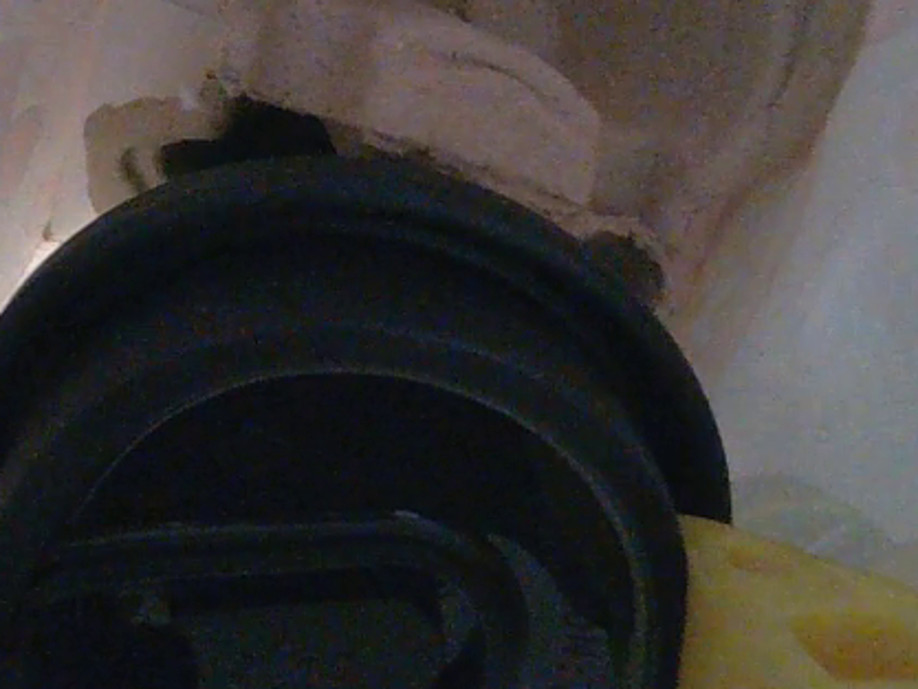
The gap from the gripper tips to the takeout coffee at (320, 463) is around 0.9 inches.
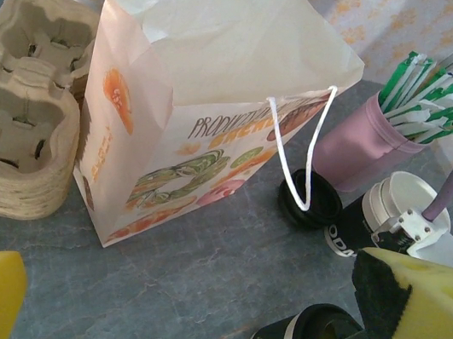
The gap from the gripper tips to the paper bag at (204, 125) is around 5.1 inches.
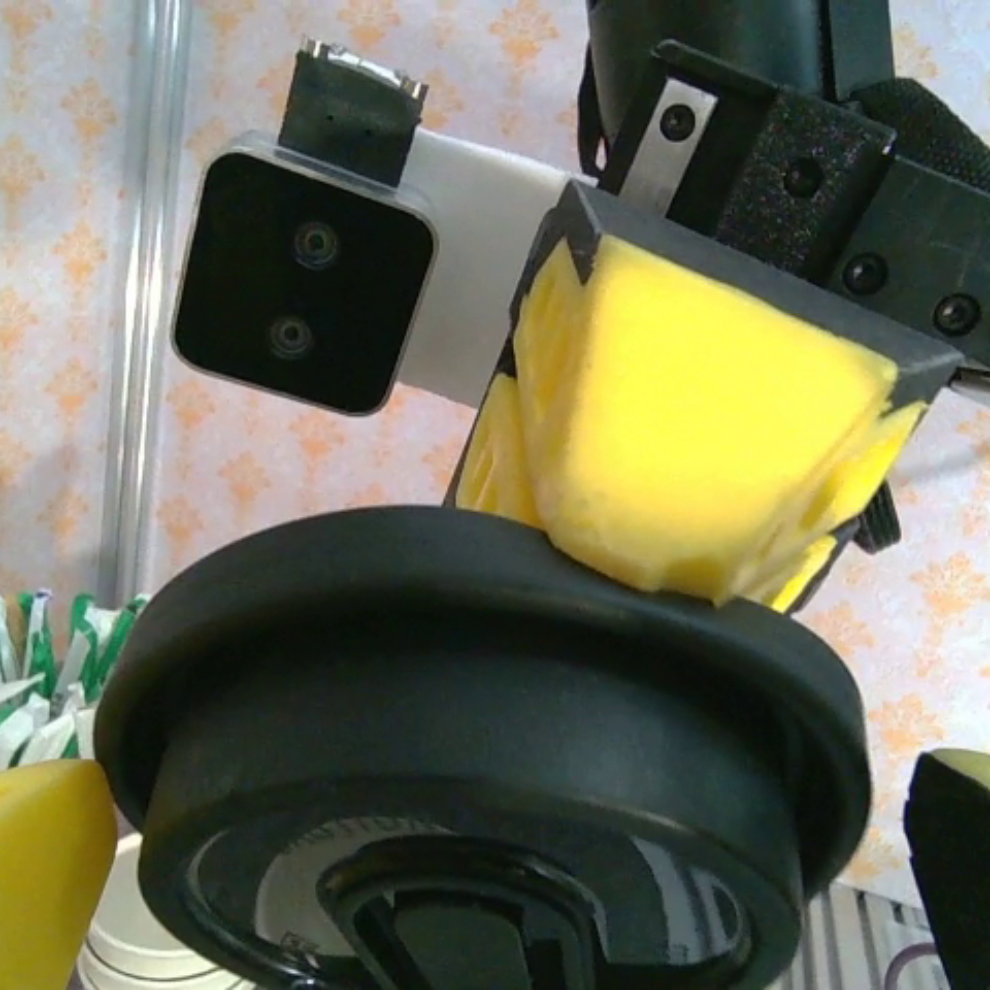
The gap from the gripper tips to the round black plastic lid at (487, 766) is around 1.4 inches.
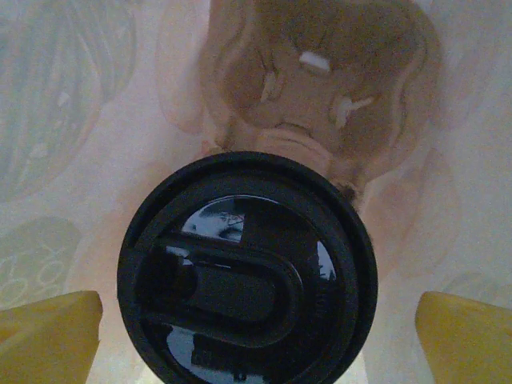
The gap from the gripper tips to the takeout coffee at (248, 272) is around 0.6 inches.
